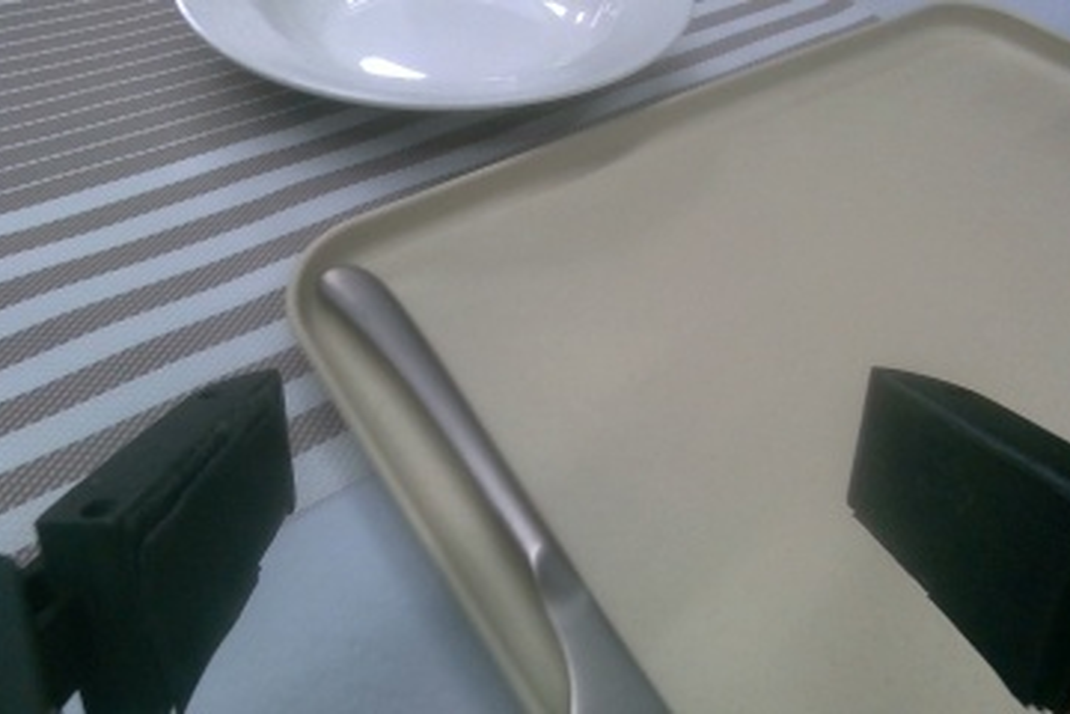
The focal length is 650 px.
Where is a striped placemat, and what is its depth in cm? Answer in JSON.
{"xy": [117, 179], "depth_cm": 22.5}
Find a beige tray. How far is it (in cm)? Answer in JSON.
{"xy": [860, 212], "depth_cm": 23.9}
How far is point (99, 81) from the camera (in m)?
0.26
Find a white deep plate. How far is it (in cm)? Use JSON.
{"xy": [387, 52], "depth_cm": 27.8}
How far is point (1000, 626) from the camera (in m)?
0.07
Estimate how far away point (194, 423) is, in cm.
7.8
